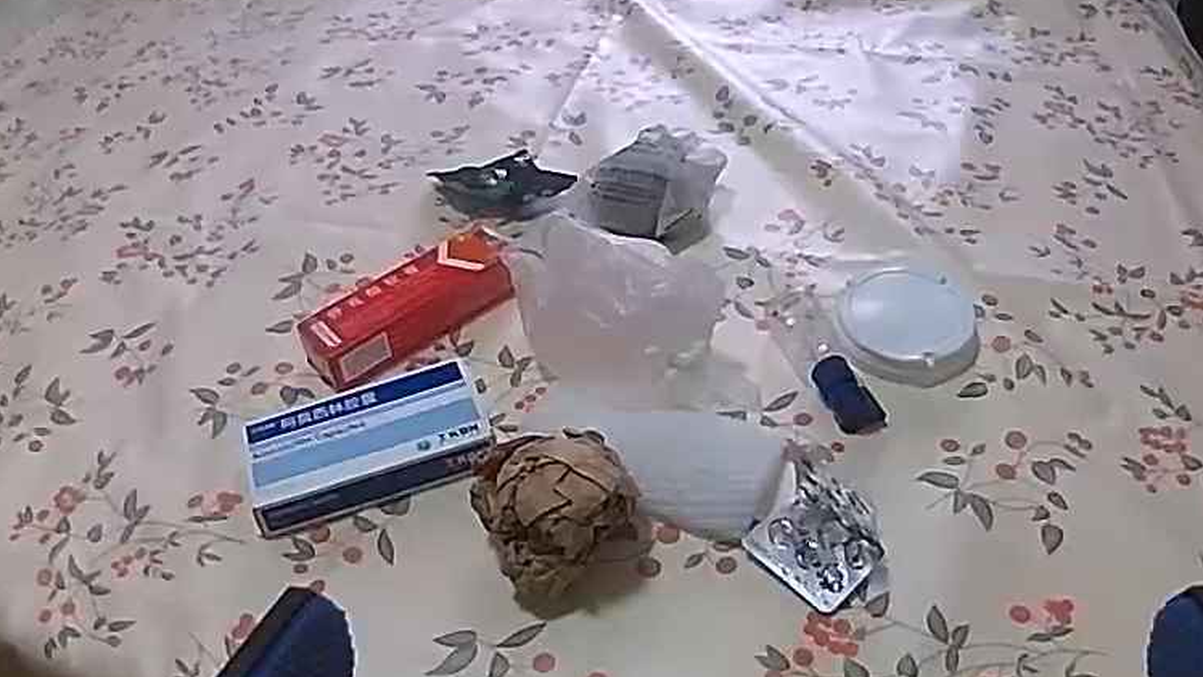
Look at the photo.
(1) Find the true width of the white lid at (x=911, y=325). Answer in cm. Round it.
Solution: Around 8 centimeters, I'd say.
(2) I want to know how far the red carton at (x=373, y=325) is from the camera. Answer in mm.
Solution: Roughly 540 millimeters from the viewpoint.
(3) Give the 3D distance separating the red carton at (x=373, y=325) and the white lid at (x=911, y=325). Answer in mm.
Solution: Around 308 millimeters.
